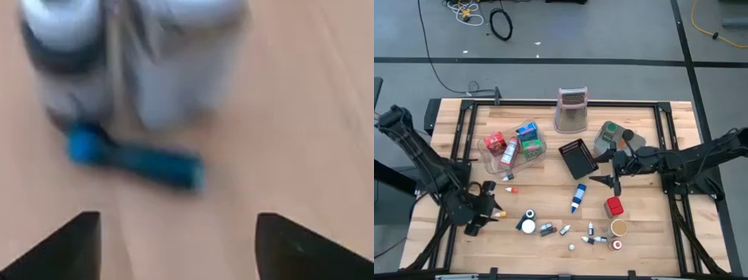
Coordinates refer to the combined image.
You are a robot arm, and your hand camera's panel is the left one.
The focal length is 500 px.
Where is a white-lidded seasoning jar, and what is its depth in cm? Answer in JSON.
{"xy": [182, 2], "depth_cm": 16.9}
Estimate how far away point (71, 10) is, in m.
0.175
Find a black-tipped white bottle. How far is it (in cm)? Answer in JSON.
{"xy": [59, 17], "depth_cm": 17.4}
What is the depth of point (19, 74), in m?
0.271
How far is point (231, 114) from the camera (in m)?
0.267
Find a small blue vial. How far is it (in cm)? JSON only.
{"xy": [136, 159], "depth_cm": 24.1}
